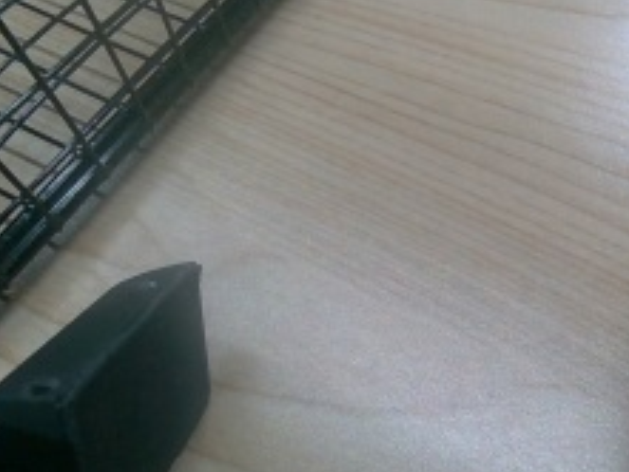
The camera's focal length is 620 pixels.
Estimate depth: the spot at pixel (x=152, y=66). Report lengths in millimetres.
134 millimetres
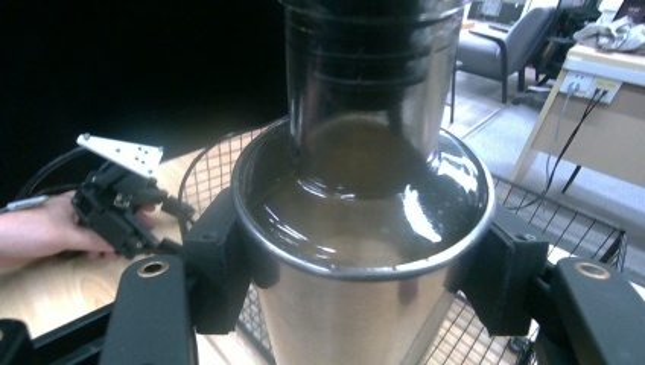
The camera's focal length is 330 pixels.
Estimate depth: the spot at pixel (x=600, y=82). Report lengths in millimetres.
1202 millimetres
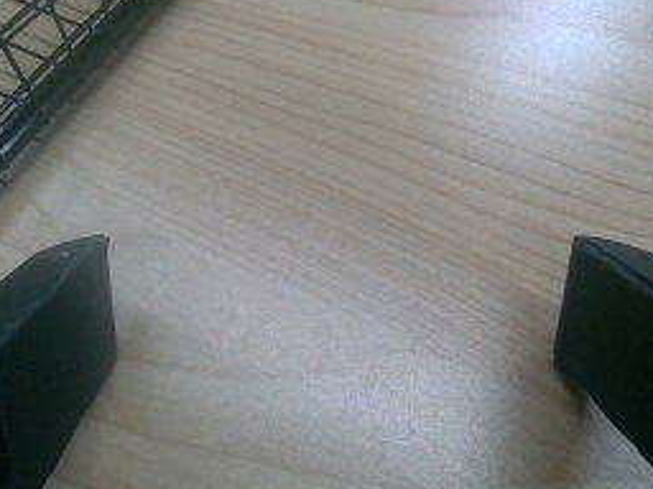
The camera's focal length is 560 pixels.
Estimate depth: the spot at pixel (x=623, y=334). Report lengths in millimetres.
74 millimetres
